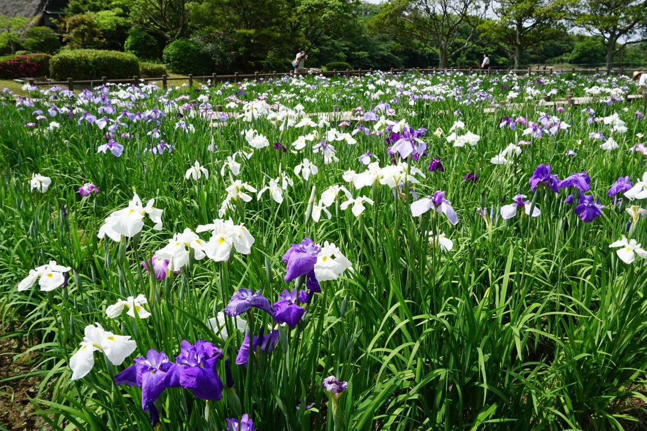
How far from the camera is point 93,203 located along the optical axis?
13.6ft

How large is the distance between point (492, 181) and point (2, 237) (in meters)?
3.71

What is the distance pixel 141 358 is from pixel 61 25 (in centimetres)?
4012

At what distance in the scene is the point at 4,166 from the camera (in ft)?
18.6

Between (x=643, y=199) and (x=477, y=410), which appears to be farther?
(x=643, y=199)

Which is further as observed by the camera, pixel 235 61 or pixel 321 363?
pixel 235 61

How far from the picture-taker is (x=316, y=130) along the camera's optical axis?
4119mm

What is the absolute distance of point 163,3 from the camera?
31152mm

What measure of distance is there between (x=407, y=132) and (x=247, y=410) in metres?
1.93

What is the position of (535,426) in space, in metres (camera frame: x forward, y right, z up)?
(1.76, 0.85, -0.84)

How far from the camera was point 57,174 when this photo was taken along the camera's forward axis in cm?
474

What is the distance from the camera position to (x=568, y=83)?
14384 millimetres

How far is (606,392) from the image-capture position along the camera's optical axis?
6.61ft

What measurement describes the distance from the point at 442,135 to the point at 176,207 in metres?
2.44

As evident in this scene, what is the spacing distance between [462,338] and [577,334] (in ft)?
2.32

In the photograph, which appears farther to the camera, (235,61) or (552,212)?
(235,61)

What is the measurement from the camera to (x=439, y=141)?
16.3 ft

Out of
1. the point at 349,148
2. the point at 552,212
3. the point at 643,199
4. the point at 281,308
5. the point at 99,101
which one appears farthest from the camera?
the point at 99,101

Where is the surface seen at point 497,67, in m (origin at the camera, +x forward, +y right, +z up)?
(45.82, 18.32, 15.51)

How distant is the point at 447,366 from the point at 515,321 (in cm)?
37

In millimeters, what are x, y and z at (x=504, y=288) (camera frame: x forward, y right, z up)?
(2018, 828, -336)

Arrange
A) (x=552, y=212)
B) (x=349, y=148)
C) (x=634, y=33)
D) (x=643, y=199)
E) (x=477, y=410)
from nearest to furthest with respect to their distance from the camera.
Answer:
(x=477, y=410) < (x=643, y=199) < (x=552, y=212) < (x=349, y=148) < (x=634, y=33)

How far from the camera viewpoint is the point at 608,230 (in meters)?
2.89
